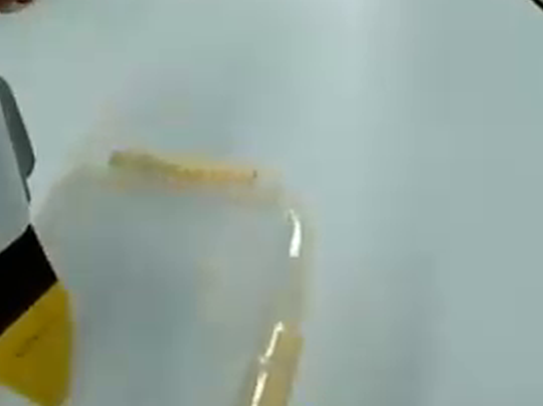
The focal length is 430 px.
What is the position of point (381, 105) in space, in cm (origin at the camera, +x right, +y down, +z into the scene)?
(7.6, -6.5, 27.9)

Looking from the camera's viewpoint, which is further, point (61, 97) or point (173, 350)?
point (61, 97)

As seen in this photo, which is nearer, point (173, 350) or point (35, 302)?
point (35, 302)

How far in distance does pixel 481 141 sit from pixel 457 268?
0.096 m

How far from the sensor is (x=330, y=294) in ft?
0.687

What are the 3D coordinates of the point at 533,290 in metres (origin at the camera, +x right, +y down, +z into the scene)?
(0.150, 0.044, 0.203)

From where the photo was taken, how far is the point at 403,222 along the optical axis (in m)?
0.230

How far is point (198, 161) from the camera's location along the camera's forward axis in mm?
260

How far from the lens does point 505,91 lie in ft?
0.939

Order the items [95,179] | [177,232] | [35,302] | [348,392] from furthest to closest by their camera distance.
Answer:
[95,179] > [177,232] > [348,392] > [35,302]

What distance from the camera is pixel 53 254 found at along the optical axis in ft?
0.745

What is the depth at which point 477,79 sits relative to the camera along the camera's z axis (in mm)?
294

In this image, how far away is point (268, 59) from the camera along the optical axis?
31.2 cm

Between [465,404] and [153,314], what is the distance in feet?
0.540

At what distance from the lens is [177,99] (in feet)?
0.961

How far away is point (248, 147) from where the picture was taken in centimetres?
26.4

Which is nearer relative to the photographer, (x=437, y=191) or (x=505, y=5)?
(x=437, y=191)

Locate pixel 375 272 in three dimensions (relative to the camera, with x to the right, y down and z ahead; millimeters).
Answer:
(55, 35, 215)

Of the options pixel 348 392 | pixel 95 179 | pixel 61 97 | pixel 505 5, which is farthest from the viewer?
pixel 505 5

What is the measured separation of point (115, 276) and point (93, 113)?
0.138 m

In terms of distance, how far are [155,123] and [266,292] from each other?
143 mm

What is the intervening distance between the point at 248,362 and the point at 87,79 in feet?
0.848

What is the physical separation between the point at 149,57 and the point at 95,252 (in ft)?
0.585
